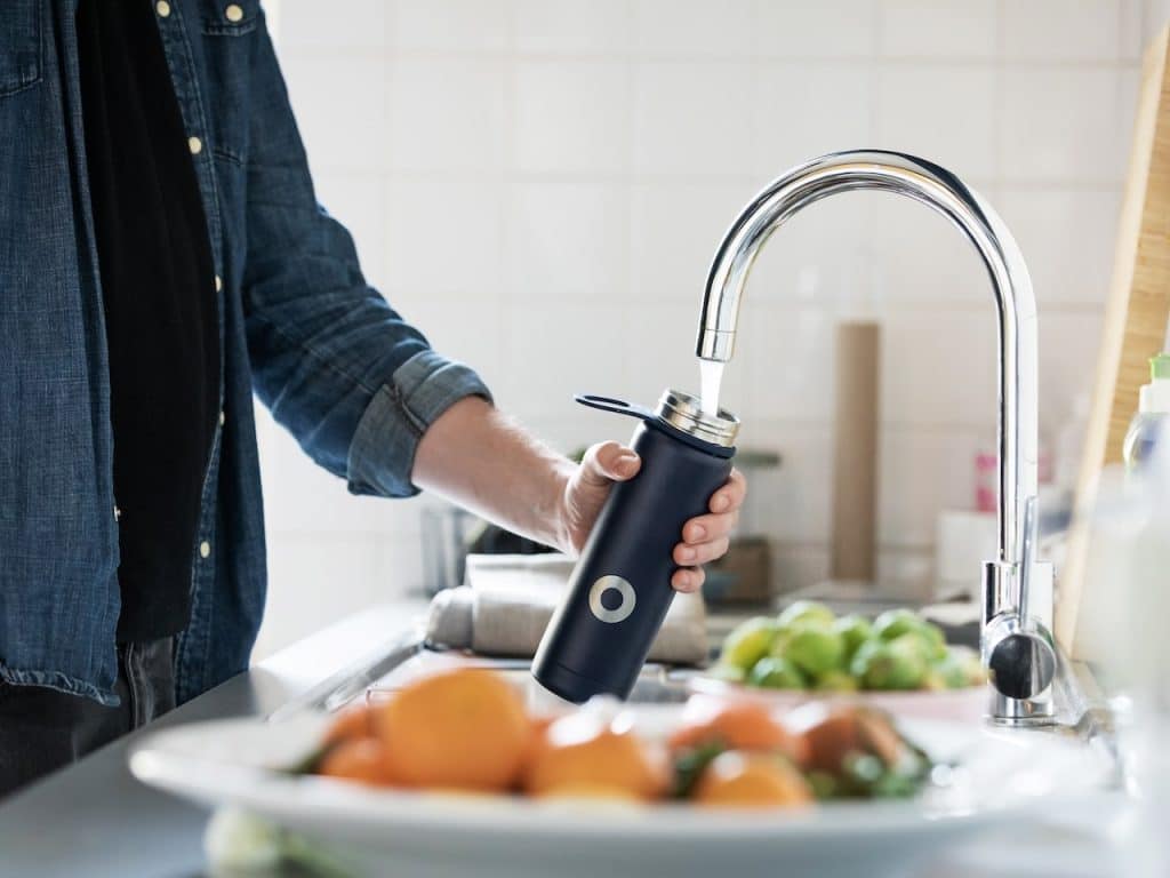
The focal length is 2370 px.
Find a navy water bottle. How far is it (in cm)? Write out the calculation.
Position in the image: (635, 549)
Opposite edges: (570, 699), (696, 399)
Size in pixels = √((696 - 570)² + (699 - 399)²) = 325 px
True size ≈ 22.5 cm
Distance from the camera = focal length · true size / size in pixels = 2370 · 22.5 / 325 = 164.1 cm
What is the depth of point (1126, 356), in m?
2.297
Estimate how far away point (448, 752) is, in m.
1.173
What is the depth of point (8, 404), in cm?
185.7
